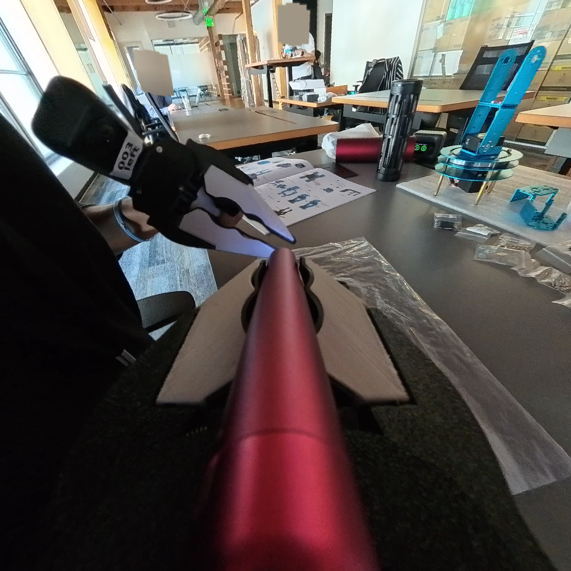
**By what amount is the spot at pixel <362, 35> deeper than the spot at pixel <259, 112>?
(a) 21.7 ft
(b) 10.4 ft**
b

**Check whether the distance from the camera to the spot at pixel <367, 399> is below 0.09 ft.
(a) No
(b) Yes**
a

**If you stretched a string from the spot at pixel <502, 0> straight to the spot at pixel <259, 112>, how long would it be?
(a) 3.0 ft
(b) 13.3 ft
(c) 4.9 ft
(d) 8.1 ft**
b

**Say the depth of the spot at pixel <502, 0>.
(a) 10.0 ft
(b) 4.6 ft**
a

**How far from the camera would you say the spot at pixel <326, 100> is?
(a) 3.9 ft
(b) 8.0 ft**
b

